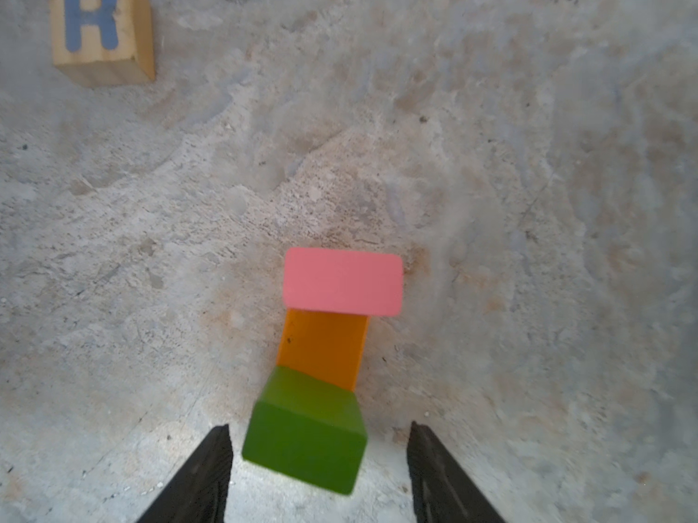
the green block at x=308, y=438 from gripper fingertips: 21 mm
